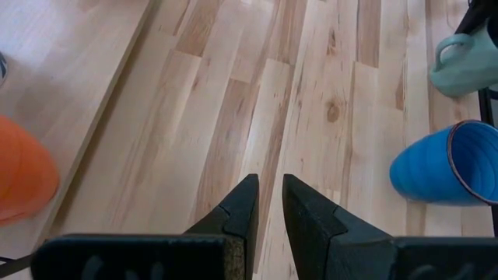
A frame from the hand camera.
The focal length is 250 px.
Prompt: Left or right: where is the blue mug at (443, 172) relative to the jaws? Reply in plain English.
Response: It's right for the blue mug at (443, 172).

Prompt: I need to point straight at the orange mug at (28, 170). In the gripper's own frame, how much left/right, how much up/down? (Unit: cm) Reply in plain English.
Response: To line the gripper up with the orange mug at (28, 170) in its own frame, it should move 16.9 cm left and 2.4 cm down.

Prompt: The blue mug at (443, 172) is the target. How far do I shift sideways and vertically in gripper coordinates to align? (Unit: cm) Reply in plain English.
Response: To center the blue mug at (443, 172) on the tool axis, the gripper moves 18.2 cm right and 5.7 cm down.

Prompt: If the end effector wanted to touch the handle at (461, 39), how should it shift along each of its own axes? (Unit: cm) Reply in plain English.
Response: Approximately 28.1 cm right, 7.2 cm up and 27.9 cm forward.

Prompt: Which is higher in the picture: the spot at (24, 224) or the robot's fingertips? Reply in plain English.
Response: The robot's fingertips are higher in the picture.

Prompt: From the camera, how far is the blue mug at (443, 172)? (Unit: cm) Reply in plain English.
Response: Close to 24.8 cm.

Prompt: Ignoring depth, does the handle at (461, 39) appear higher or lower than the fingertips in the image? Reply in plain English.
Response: The handle at (461, 39) is higher in the image.

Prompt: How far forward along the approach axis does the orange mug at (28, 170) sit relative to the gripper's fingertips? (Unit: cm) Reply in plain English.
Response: Around 6.3 cm to go.

